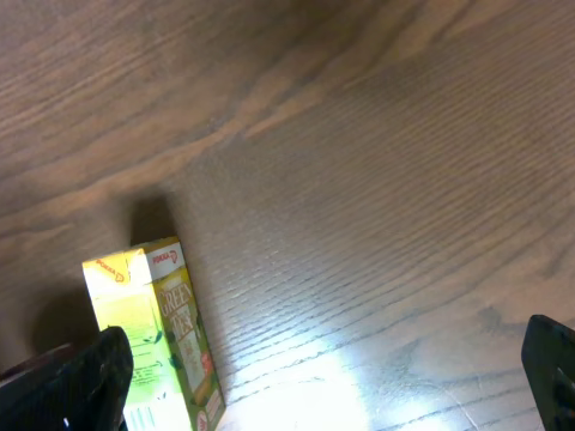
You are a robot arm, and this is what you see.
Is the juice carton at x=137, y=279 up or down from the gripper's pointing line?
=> down
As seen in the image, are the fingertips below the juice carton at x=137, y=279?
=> yes
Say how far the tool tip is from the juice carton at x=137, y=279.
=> 16.4 cm
